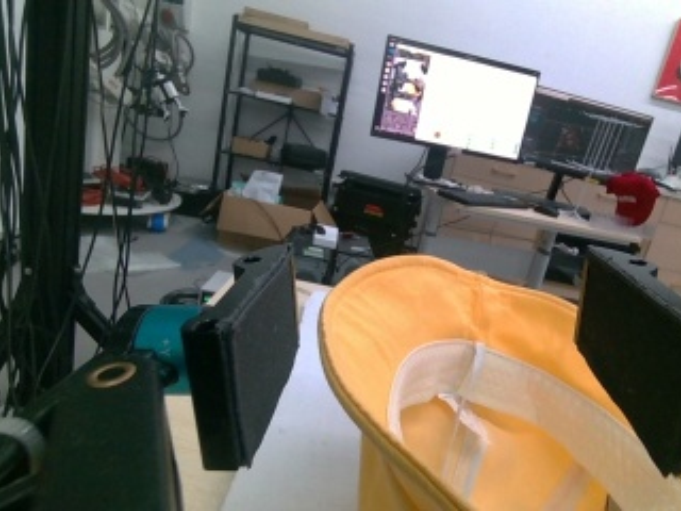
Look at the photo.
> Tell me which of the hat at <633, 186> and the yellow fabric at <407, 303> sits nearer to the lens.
the yellow fabric
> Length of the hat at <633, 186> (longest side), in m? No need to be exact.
0.19m
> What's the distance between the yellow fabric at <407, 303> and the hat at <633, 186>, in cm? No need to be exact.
178cm
